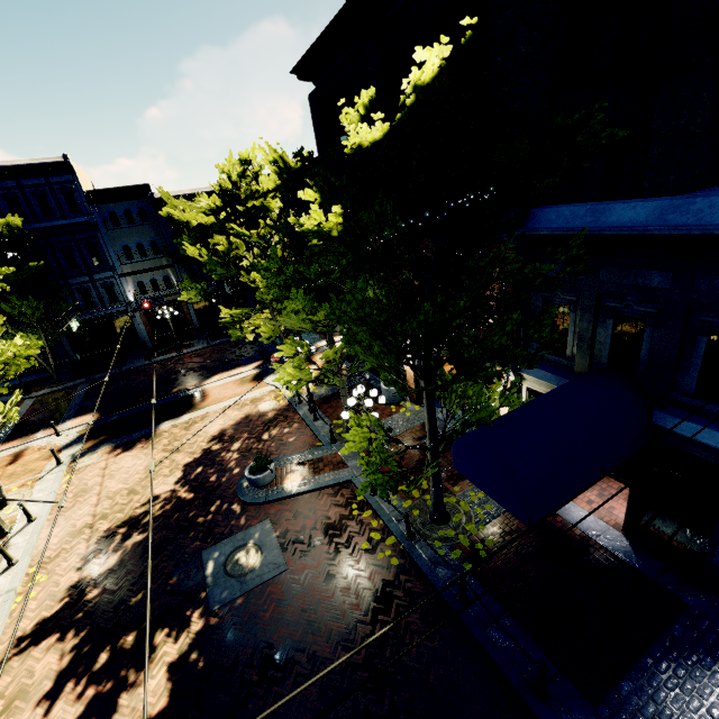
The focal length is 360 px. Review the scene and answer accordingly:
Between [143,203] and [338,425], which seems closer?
[338,425]

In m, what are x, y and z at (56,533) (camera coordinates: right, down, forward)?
(-10.32, 5.91, 12.25)

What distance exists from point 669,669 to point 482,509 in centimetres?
452

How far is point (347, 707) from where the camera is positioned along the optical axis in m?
6.84

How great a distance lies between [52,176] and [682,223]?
3426 cm

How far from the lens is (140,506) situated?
1284cm

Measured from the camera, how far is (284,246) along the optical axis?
1192 cm

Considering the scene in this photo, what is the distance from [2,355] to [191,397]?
9061mm

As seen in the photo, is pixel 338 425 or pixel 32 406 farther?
pixel 32 406

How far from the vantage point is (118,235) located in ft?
90.7

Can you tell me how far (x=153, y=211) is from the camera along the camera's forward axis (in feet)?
92.7

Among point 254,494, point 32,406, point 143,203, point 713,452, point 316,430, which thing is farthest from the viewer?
point 143,203

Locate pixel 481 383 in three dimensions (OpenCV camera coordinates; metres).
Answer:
(2.74, 0.54, 8.08)

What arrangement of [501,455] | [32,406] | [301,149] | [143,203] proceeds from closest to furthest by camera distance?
[501,455] < [301,149] < [32,406] < [143,203]

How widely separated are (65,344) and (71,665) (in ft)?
87.9

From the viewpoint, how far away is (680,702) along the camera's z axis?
20.1 feet

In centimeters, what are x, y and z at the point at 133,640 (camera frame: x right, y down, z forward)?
(-540, 672, 858)

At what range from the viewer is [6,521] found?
509 inches

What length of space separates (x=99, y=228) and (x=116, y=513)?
2351 cm

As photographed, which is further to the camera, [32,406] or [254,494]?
[32,406]

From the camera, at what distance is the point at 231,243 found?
16578 millimetres

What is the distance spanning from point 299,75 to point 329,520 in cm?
1738

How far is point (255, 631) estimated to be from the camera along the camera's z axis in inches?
328
